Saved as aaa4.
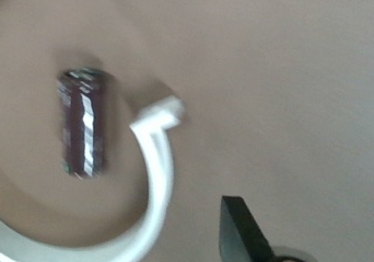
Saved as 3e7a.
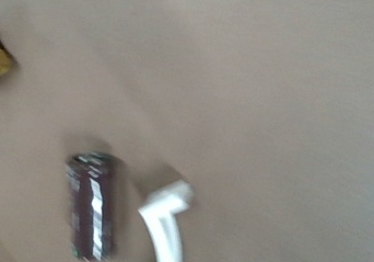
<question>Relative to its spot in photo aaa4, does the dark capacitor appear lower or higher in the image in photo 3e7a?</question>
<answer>lower</answer>
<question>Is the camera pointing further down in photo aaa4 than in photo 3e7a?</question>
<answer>yes</answer>
